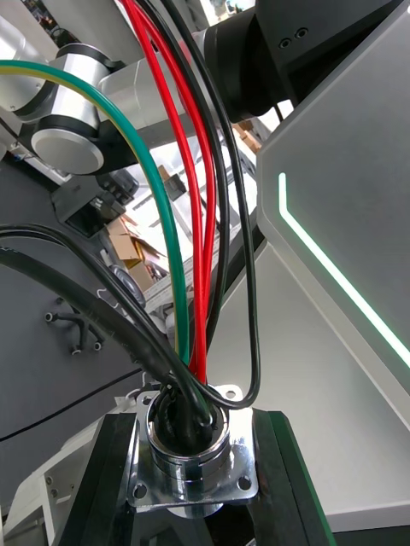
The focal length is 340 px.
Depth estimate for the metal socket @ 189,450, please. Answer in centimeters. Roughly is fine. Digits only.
9
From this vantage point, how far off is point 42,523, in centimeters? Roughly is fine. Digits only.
43
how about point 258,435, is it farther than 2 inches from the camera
yes
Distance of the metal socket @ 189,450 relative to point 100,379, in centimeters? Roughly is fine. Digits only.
214
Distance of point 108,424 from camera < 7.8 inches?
yes
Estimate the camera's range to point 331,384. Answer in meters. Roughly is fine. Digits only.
0.16
